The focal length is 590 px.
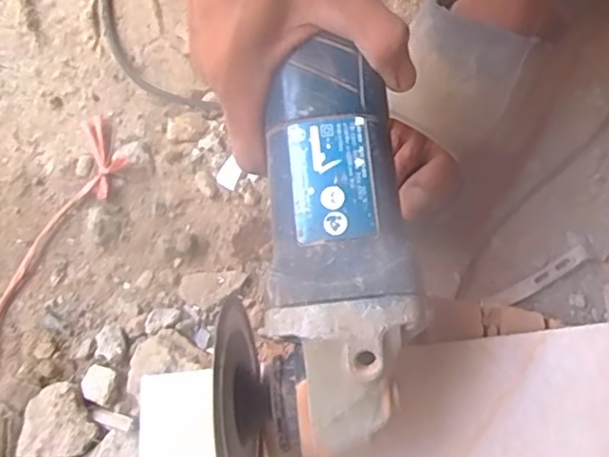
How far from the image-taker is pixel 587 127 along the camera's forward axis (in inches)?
17.50

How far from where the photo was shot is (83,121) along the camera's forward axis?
1.646ft

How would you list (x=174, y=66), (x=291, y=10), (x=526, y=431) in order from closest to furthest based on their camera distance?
1. (x=291, y=10)
2. (x=526, y=431)
3. (x=174, y=66)

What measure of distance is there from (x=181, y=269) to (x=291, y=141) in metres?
0.216

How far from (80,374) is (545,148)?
38.4 centimetres

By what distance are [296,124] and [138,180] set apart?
25.3 cm

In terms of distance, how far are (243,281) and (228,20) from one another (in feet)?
0.721

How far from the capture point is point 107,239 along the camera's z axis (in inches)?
18.33

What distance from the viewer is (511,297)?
412mm

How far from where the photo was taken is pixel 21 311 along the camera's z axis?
1.479 ft

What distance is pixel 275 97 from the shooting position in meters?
0.283

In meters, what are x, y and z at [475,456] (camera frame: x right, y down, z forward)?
(0.088, 0.117, 0.297)

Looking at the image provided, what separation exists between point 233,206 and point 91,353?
15.1 centimetres

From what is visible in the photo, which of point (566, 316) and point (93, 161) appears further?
point (93, 161)

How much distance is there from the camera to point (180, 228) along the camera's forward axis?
47.4 centimetres

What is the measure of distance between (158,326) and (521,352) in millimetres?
254

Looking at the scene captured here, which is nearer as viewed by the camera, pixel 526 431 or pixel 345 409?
pixel 345 409

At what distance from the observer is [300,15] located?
26.7 cm

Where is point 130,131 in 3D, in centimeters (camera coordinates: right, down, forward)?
(-14.5, -8.1, 49.8)

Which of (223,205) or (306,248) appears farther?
(223,205)

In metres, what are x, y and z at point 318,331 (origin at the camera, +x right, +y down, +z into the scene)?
(0.006, 0.042, 0.238)

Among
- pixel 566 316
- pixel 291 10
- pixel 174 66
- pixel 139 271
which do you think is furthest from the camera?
pixel 174 66

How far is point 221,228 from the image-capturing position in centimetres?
47.1
